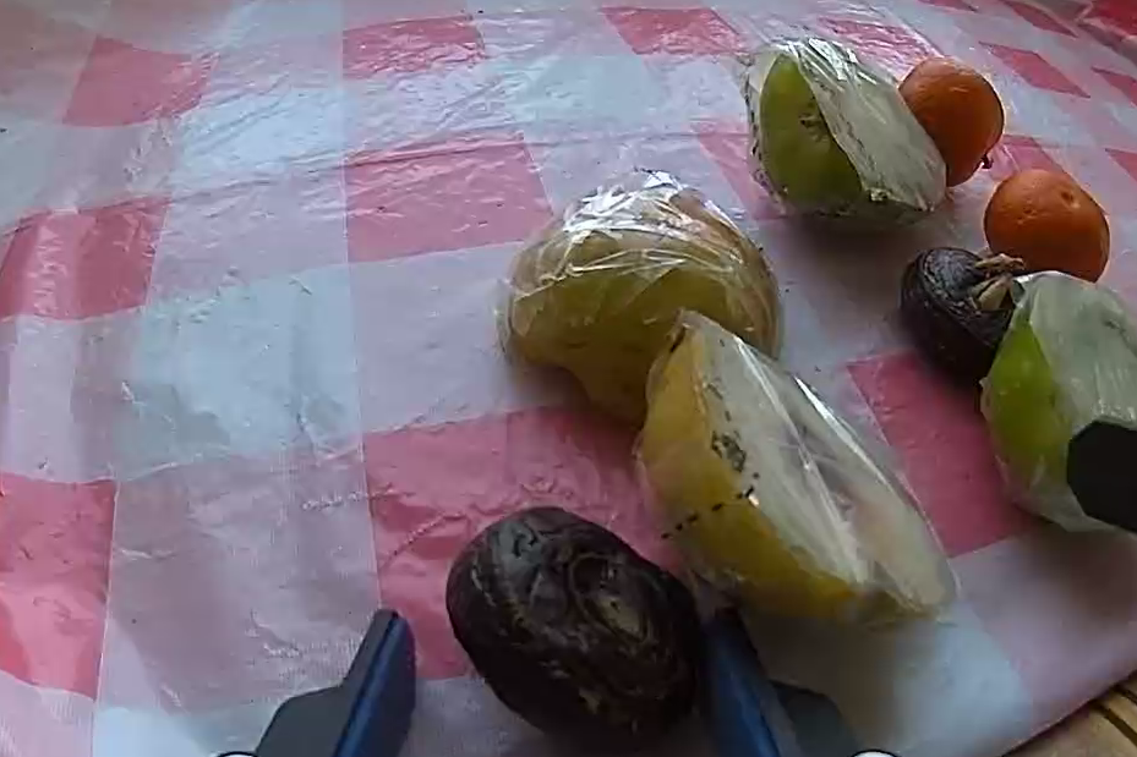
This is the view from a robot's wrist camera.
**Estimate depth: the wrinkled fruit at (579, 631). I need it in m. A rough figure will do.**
0.10 m

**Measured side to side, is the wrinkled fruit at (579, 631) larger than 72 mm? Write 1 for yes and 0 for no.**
0

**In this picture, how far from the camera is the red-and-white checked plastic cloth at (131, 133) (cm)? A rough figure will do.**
23 cm

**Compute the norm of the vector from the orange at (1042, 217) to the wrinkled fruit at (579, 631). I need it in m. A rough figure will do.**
0.18 m

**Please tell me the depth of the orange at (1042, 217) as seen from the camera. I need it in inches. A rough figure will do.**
7 in

